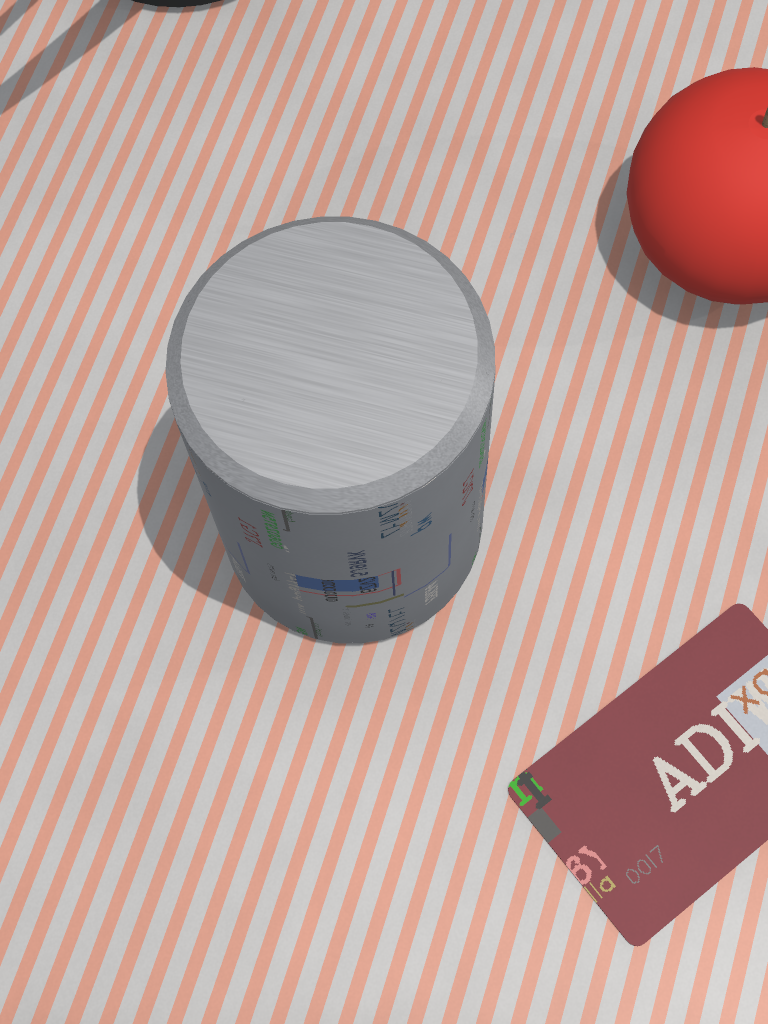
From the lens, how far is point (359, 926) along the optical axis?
39.7 centimetres

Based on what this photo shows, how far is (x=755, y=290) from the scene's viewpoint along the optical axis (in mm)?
426

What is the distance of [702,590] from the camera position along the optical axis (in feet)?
1.40

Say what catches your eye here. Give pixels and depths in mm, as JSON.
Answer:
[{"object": "card", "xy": [663, 780], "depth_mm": 408}]

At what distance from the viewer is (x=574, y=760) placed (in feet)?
1.35

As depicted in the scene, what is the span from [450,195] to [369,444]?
0.17 meters

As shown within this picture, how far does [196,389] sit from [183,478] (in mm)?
115

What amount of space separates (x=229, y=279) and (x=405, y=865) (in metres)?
0.16

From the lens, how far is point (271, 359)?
0.34m

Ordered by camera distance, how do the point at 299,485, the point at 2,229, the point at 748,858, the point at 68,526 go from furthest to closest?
the point at 2,229 > the point at 68,526 > the point at 748,858 > the point at 299,485

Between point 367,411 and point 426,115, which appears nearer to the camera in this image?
point 367,411

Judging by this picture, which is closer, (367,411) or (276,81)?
(367,411)

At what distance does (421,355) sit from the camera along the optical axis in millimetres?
334

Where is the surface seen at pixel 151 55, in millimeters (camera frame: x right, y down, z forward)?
(-77, -151, 499)

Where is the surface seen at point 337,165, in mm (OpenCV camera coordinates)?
(-15, -110, 481)

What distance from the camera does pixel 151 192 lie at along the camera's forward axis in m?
0.48

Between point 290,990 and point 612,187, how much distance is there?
0.851ft

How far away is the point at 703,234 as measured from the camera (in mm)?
415
